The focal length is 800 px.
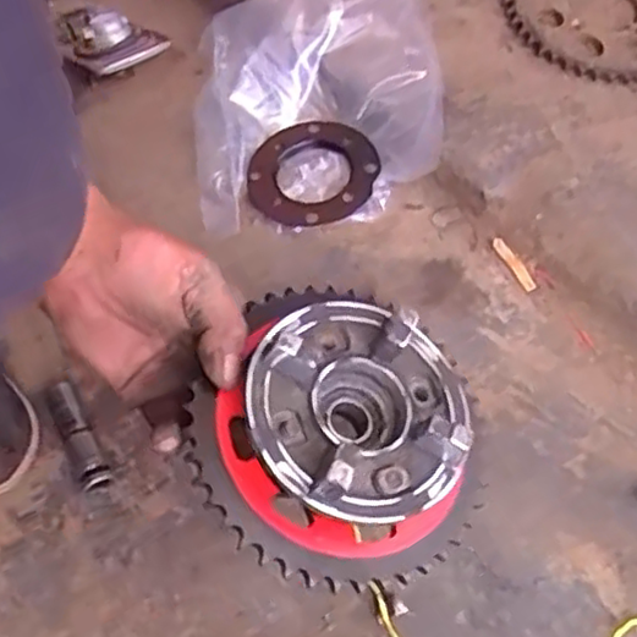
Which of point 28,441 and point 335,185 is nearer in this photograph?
point 28,441

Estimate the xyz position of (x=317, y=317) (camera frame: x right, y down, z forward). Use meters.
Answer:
(-0.001, 0.000, 0.423)

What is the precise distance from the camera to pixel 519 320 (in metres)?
0.579

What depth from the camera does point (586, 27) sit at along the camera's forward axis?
0.690 metres

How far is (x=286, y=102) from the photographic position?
658 mm

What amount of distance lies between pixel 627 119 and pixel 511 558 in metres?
0.363

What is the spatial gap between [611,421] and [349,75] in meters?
0.336

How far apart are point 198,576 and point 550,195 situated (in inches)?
14.80

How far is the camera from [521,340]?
573 mm

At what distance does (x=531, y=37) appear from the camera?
668 mm

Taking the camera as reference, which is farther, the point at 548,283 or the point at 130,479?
the point at 548,283

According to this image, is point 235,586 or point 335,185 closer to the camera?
point 235,586

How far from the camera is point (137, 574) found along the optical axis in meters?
0.485

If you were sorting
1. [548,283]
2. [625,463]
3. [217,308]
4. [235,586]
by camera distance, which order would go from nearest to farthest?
[217,308] → [235,586] → [625,463] → [548,283]

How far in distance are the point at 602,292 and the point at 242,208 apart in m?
0.277

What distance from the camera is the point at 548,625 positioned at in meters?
0.475

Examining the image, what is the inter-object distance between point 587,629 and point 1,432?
1.262 feet

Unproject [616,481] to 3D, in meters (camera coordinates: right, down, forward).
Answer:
(0.202, 0.110, 0.529)

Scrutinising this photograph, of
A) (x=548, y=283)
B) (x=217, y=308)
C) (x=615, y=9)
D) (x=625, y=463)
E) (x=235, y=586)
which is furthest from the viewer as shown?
(x=615, y=9)

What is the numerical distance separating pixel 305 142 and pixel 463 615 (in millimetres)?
380

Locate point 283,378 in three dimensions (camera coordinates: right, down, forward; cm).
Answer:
(-1.8, 3.0, 39.9)

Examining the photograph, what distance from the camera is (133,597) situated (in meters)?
0.479

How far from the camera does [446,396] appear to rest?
421 mm
